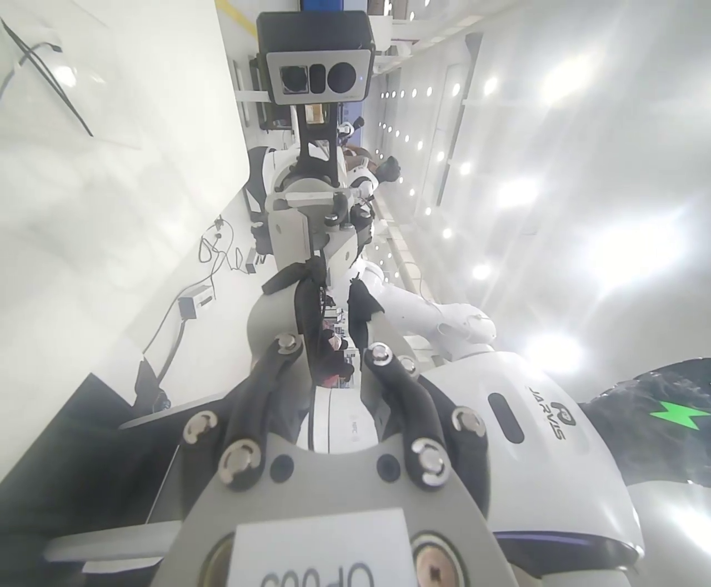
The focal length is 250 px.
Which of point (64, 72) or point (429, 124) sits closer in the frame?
point (64, 72)

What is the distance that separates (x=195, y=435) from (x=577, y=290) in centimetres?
427.7

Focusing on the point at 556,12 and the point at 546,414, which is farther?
the point at 556,12

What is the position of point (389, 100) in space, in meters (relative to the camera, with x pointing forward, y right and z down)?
(6.175, 1.177, -4.750)

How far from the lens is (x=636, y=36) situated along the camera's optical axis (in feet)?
8.395

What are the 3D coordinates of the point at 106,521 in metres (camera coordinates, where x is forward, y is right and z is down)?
(0.478, -0.455, 0.442)

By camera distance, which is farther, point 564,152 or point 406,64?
point 406,64

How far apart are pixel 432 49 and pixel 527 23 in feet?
7.656

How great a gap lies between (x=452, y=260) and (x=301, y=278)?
18.275 ft

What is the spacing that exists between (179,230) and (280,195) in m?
0.265

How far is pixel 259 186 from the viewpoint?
7.090ft

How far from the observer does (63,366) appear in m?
0.209

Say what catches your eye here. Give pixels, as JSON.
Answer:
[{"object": "zip tie", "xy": [285, 280]}]

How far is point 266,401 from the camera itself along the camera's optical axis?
70 millimetres

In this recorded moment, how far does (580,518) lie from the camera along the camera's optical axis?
294mm

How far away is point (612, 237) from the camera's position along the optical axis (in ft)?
9.119

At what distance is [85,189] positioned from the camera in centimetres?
23.2

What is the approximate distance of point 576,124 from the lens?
307.1 cm
